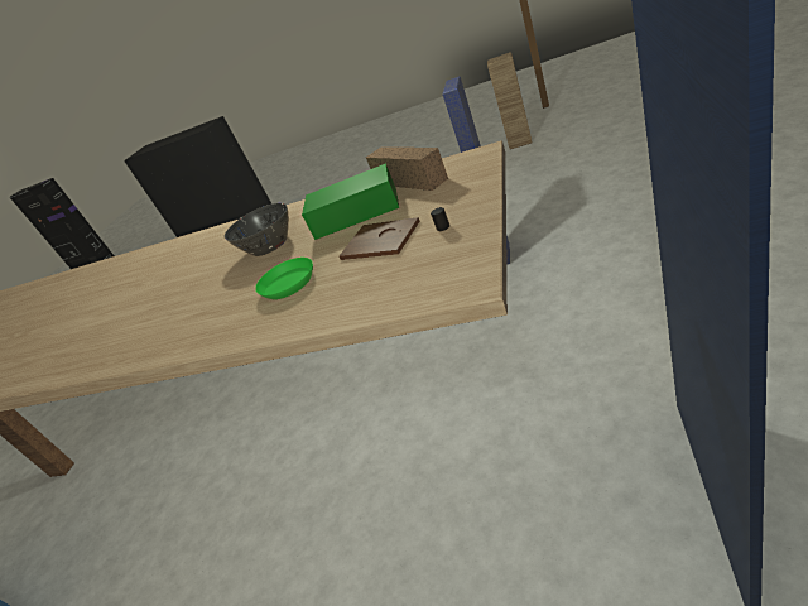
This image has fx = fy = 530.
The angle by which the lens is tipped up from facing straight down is 58°.
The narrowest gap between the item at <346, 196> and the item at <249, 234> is 3.9 cm.
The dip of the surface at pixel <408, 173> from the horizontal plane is 90°.
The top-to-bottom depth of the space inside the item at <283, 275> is 1.6 cm.
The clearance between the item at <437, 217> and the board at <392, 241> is 4.7 cm.
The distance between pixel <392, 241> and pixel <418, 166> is 20.6 cm.
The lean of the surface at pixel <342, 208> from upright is 0°.
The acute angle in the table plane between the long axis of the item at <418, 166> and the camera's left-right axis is 48°.
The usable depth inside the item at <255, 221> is 5.8 cm.
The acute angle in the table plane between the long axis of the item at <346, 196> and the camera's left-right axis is 5°.
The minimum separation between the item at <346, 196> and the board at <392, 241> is 3.5 cm.
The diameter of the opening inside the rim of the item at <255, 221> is 14.2 cm.
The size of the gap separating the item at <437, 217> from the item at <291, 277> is 22.8 cm.
